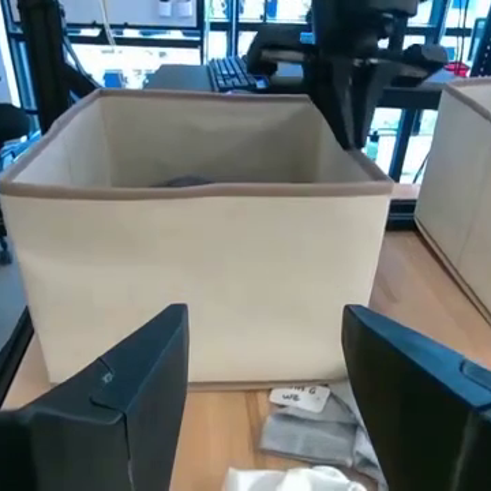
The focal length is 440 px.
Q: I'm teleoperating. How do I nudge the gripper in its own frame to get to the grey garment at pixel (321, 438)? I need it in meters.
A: Should be 0.064 m to the right, 0.226 m down and 0.198 m forward.
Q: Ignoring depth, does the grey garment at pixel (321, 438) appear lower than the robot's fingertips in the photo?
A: Yes.
